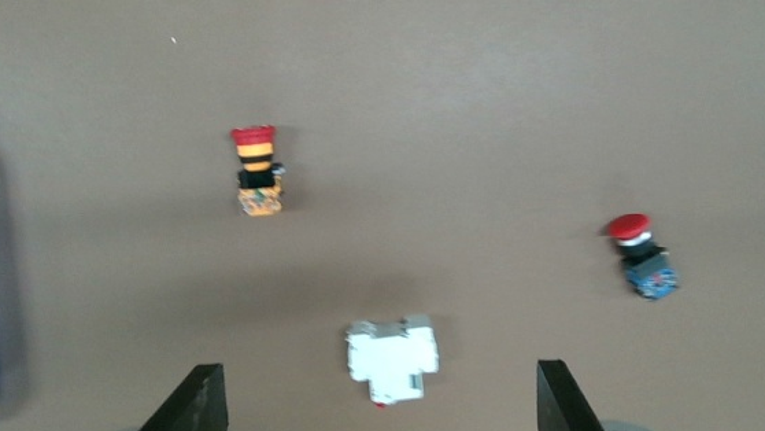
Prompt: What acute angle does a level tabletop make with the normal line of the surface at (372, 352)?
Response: About 89°

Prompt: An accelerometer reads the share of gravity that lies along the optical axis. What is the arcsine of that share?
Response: About 80°

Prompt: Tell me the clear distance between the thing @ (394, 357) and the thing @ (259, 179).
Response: About 12.4 centimetres

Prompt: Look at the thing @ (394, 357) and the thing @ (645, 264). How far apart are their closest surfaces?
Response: About 18.5 centimetres

